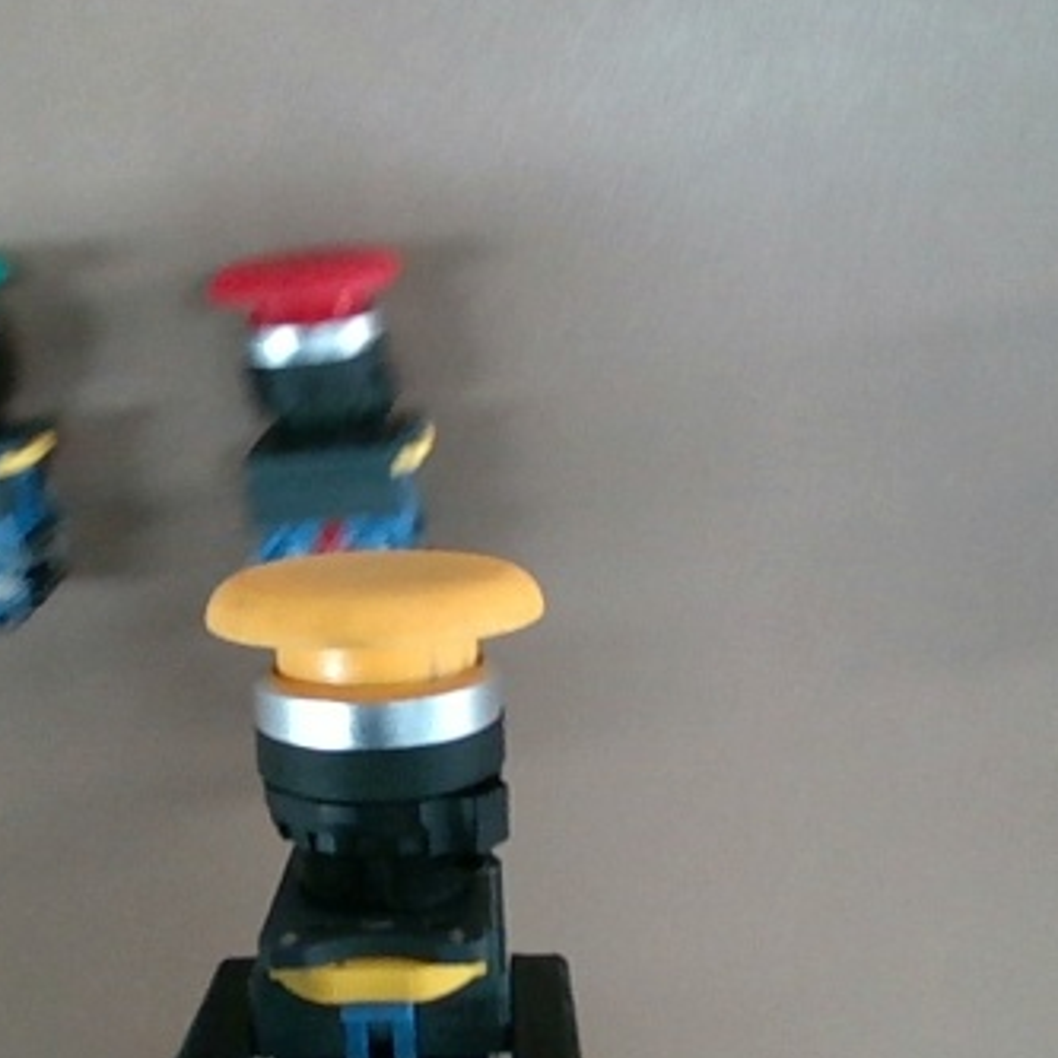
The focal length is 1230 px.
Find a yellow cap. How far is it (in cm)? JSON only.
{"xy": [347, 617], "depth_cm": 13.9}
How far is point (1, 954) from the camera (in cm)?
32.9
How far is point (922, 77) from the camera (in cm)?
25.3
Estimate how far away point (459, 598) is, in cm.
14.2
